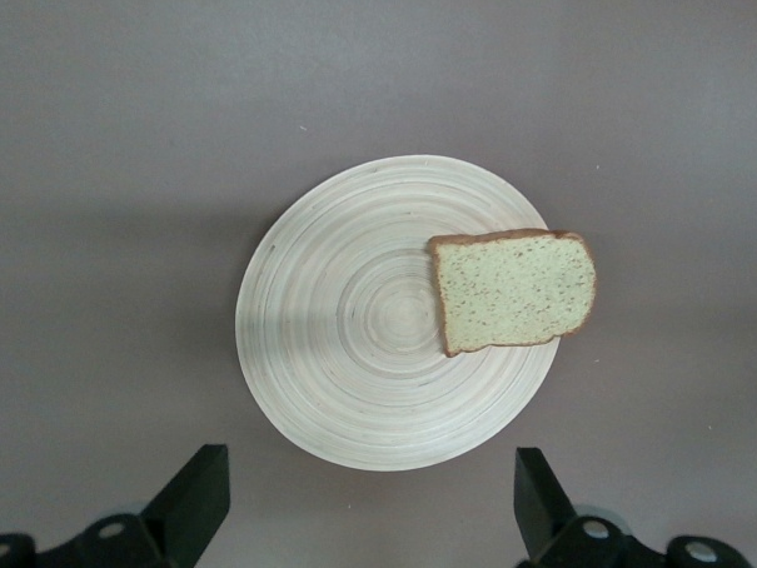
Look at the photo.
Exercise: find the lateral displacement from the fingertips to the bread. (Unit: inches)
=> The TCP must translate sideways to align with the bread, by 4.3 inches right.
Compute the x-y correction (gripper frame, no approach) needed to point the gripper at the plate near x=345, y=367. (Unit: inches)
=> To center the plate near x=345, y=367 on the tool axis, the gripper moves 1.8 inches left and 2.0 inches down.
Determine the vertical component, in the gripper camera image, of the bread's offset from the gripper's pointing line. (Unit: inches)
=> In the wrist view, the vertical jog that puts the tool tip in line with the bread is 1.0 inches up.
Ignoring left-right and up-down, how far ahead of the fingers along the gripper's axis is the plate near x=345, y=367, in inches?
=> Ignoring sideways offset, the plate is ahead of the fingertips along the gripper's axis by 11.4 inches.
